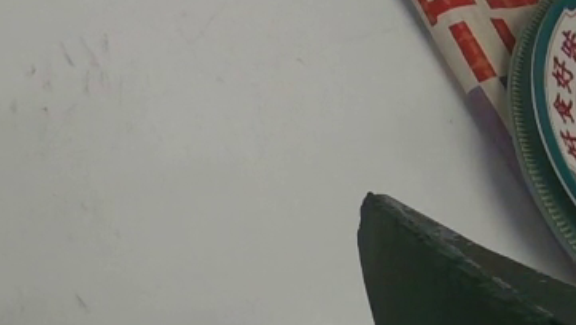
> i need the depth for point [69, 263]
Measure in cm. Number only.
29.6
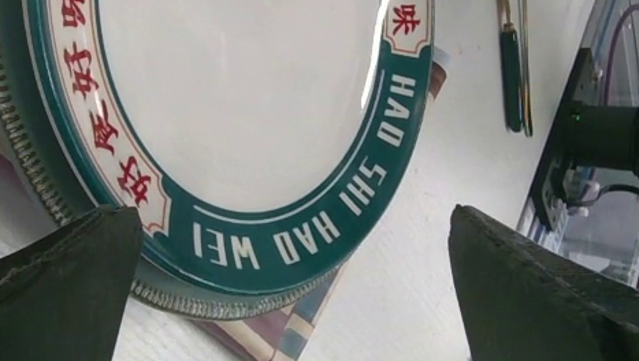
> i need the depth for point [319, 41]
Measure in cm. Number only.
24.6
